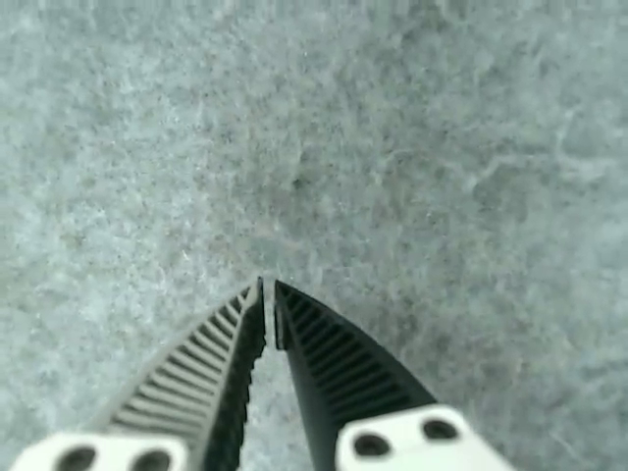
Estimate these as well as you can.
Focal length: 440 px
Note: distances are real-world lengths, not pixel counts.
| pixel x=82, y=355 / pixel x=281, y=259 distance | 3 inches |
| pixel x=281, y=259 camera distance | 5 inches |
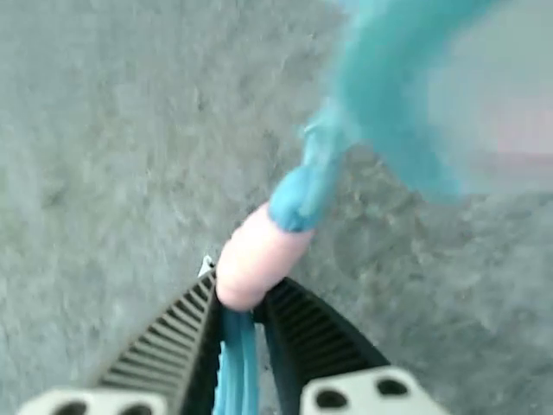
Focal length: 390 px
| pixel x=114, y=178 / pixel x=64, y=397 distance | 6 inches |
| pixel x=104, y=238 camera distance | 8 inches |
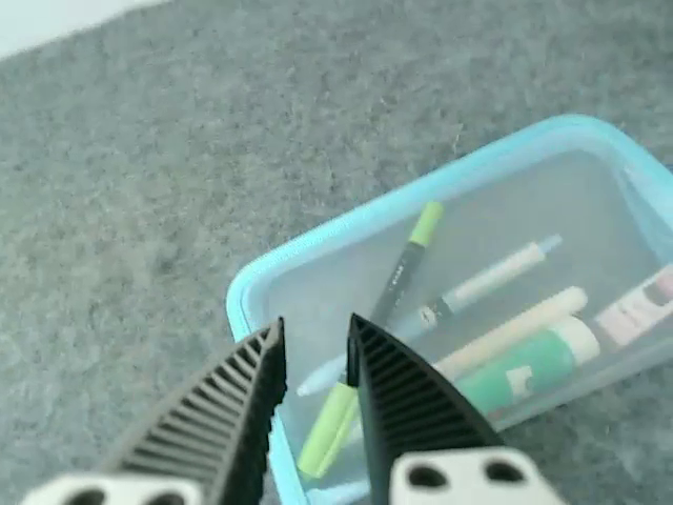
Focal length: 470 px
| pixel x=77, y=60 / pixel x=177, y=342 distance | 9 inches |
| pixel x=55, y=148 camera distance | 12 inches |
